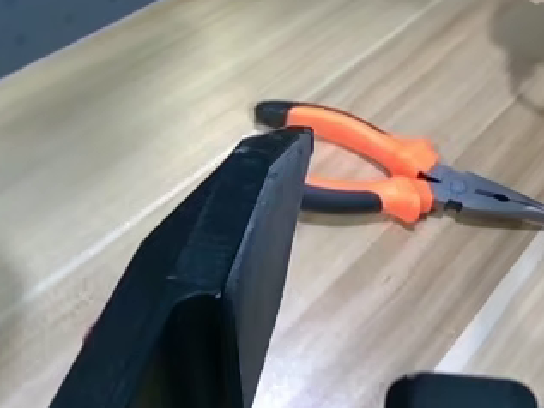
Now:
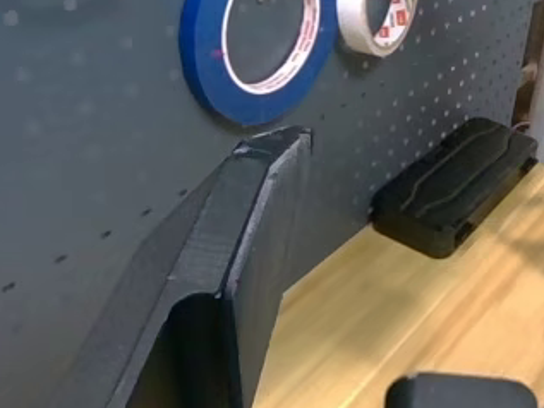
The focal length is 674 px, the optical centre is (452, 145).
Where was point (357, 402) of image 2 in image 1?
[400, 38]
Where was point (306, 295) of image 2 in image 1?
out of view
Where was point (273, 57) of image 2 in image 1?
out of view
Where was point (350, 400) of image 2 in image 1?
[393, 35]
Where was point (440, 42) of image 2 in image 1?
out of view
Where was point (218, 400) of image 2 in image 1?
on the gripper
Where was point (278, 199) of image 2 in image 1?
on the gripper
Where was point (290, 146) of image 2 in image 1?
on the gripper
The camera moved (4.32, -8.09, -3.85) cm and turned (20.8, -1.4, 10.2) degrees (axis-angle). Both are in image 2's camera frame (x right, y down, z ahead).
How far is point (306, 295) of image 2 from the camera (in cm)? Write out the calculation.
Match in image 1: out of view, so can't triangulate
Estimated depth ≈ 52.1 cm
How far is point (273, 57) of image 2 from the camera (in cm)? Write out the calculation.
Match in image 1: out of view, so can't triangulate
Estimated depth ≈ 40.3 cm
